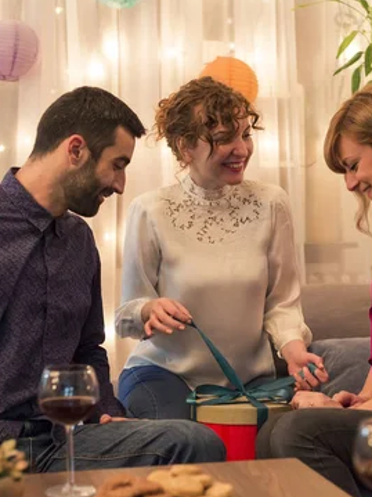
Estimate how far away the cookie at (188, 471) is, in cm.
149.9
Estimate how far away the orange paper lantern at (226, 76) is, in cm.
392.4
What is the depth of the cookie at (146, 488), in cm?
142.0
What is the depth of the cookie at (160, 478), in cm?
145.8
